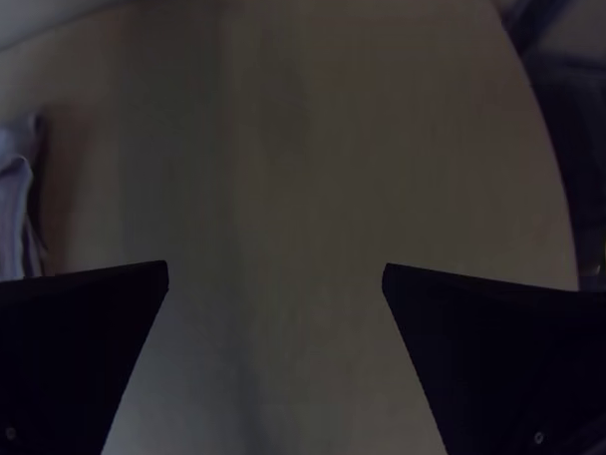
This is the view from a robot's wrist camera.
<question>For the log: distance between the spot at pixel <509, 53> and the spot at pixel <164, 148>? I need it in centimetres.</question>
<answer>36.7 cm</answer>
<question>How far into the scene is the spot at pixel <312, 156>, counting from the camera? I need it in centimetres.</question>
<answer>27.0 cm</answer>
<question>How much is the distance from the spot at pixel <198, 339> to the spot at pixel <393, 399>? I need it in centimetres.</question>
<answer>16.0 cm</answer>
